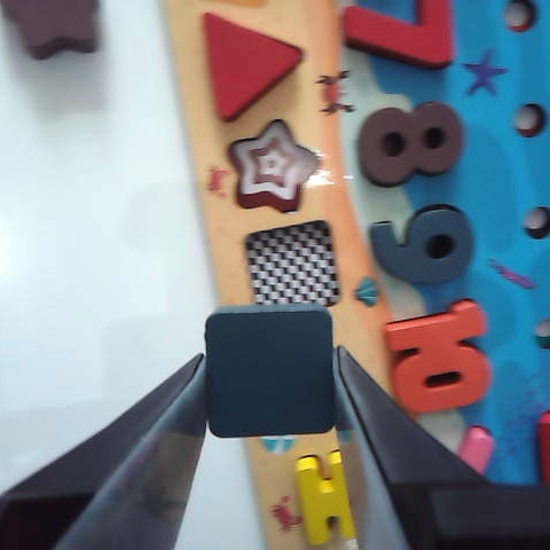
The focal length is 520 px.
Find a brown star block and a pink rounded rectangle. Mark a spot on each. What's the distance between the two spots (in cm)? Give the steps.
Brown star block: at (54, 25), depth: about 18.1 cm
Pink rounded rectangle: at (476, 447), depth: about 21.8 cm
Offset in the image plane: about 22.3 cm
Depth offset = 21.8 - 18.1 = 3.7 cm
Straight-line distance = sqrt(offset in the image plane^2 + depth offset^2) = sqrt(22.3^2 + 3.7^2) = 22.6 cm
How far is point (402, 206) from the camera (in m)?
0.206
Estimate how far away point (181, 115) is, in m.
0.202
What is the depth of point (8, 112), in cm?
19.0
